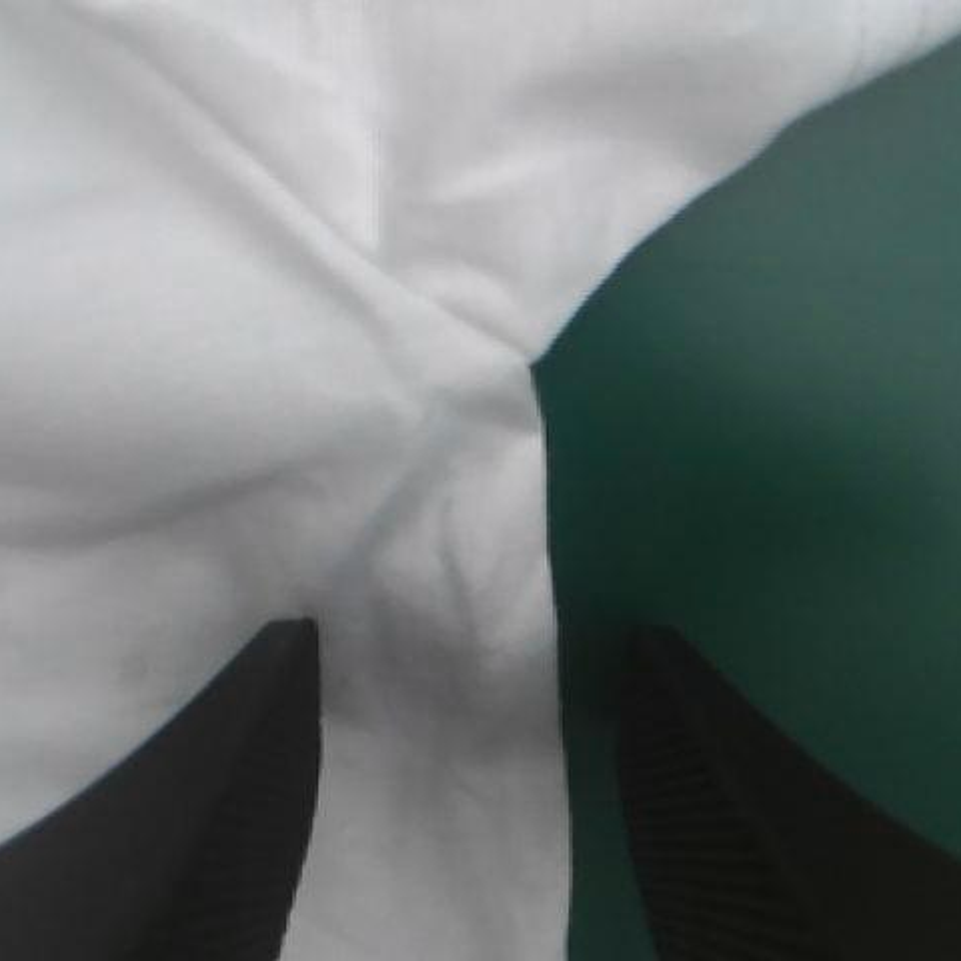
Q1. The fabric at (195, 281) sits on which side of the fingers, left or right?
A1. Left.

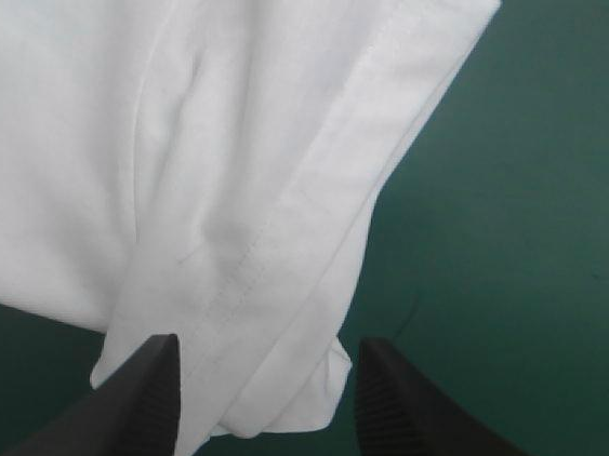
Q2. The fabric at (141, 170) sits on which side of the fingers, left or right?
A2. Left.

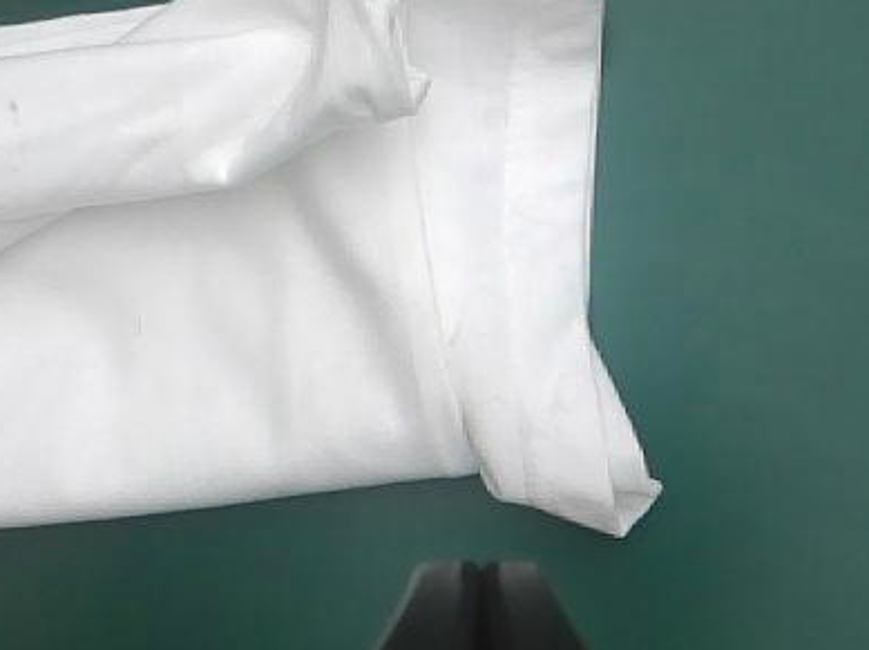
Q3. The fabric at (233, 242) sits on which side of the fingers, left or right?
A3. Left.

